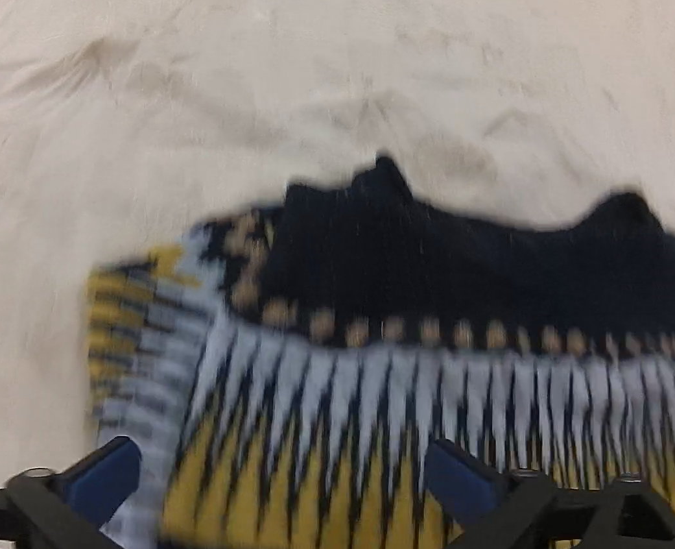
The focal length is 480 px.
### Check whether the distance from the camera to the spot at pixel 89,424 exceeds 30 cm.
no

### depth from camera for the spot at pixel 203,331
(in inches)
Its depth is about 7.4 in.

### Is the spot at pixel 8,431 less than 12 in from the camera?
yes

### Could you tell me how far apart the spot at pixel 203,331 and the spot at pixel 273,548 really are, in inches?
Looks like 3.5 in.

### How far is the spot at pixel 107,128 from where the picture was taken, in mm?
247 mm or so.

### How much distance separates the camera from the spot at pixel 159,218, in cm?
The spot at pixel 159,218 sits about 21.8 cm away.

